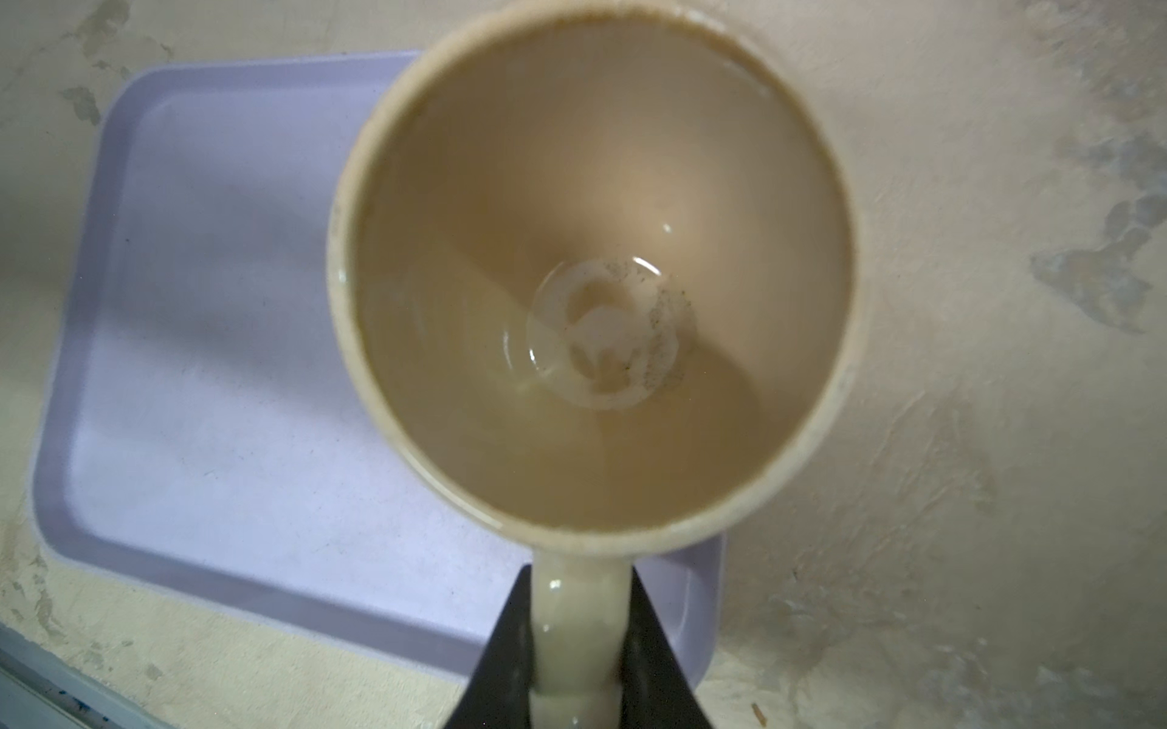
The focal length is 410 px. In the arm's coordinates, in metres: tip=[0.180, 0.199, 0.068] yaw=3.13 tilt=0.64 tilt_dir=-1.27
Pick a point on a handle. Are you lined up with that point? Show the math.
Handle: pixel (581, 588)
Where the gripper would land, going straight down: (571, 593)
Error right in the image ≈ 0.007 m
Error up in the image ≈ 0.011 m
Image right, in the arm's axes = (cos(yaw), sin(yaw)) = (cos(3.13), sin(3.13)) = (-1.000, 0.012)
Image up, in the arm's axes = (-sin(yaw), cos(yaw)) = (-0.012, -1.000)
Move = error right × image right + error up × image up = 0.007 × (-1.000, 0.012) + 0.011 × (-0.012, -1.000) = (-0.007, -0.011) m
New position = tip + move = (0.180, 0.199) + (-0.007, -0.011) = (0.173, 0.188) m
Distance to move = √((-0.007)² + (-0.011)²) = 0.013 m
Lined up (within 0.02 m)? 0.013 < 0.02, so yes
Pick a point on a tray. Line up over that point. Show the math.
Tray: pixel (220, 482)
Where the gripper would land, going straight down: (571, 593)
Error right in the image ≈ -0.173 m
Error up in the image ≈ 0.011 m
Image right, in the arm's axes = (cos(yaw), sin(yaw)) = (cos(3.13), sin(3.13)) = (-1.000, 0.012)
Image up, in the arm's axes = (-sin(yaw), cos(yaw)) = (-0.012, -1.000)
Move = error right × image right + error up × image up = -0.173 × (-1.000, 0.012) + 0.011 × (-0.012, -1.000) = (0.173, -0.013) m
New position = tip + move = (0.180, 0.199) + (0.173, -0.013) = (0.353, 0.186) m
Distance to move = √(0.173² + (-0.013)²) = 0.173 m
Lined up before moving (within 0.02 m)? 0.173 ≥ 0.02, so no
